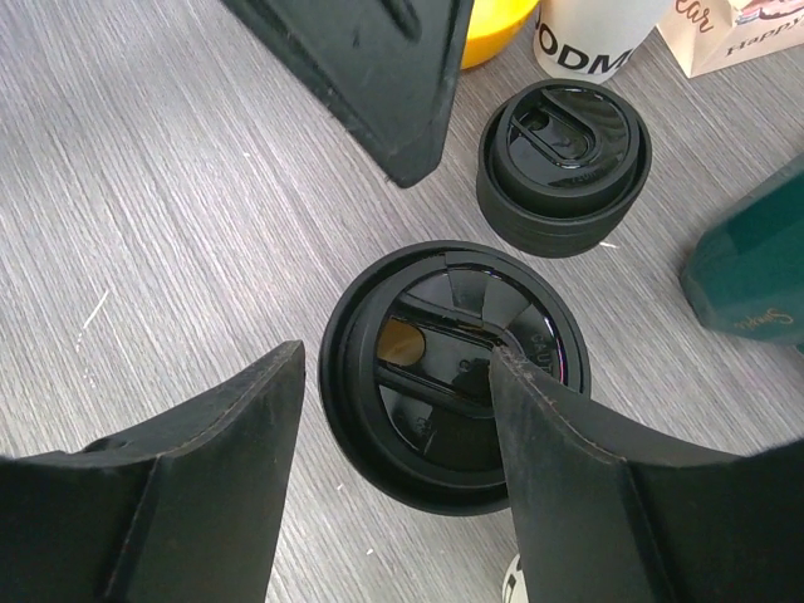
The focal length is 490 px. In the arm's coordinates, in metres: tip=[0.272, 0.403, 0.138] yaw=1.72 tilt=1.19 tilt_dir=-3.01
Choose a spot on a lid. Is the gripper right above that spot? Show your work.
Lid: pixel (415, 332)
Spot straight below the gripper: (394, 360)
Error right in the image ≈ 0.005 m
Error up in the image ≈ 0.007 m
Image right, in the arm's axes = (cos(yaw), sin(yaw)) = (cos(1.72), sin(1.72)) = (-0.149, 0.989)
Image up, in the arm's axes = (-sin(yaw), cos(yaw)) = (-0.989, -0.149)
Move = error right × image right + error up × image up = 0.005 × (-0.149, 0.989) + 0.007 × (-0.989, -0.149) = (-0.008, 0.004) m
Target = tip + move = (0.272, 0.403) + (-0.008, 0.004) = (0.264, 0.407) m
Length of the move = √((-0.008)² + 0.004²) = 0.009 m
Lined up (within 0.02 m)? 0.009 < 0.02, so yes
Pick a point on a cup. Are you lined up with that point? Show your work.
Cup: pixel (584, 38)
Spot straight below the gripper: (394, 360)
Error right in the image ≈ 0.109 m
Error up in the image ≈ 0.204 m
Image right, in the arm's axes = (cos(yaw), sin(yaw)) = (cos(1.72), sin(1.72)) = (-0.149, 0.989)
Image up, in the arm's axes = (-sin(yaw), cos(yaw)) = (-0.989, -0.149)
Move = error right × image right + error up × image up = 0.109 × (-0.149, 0.989) + 0.204 × (-0.989, -0.149) = (-0.218, 0.077) m
Target = tip + move = (0.272, 0.403) + (-0.218, 0.077) = (0.054, 0.480) m
Length of the move = √((-0.218)² + 0.077²) = 0.231 m
Lined up (within 0.02 m)? 0.231 ≥ 0.02, so no
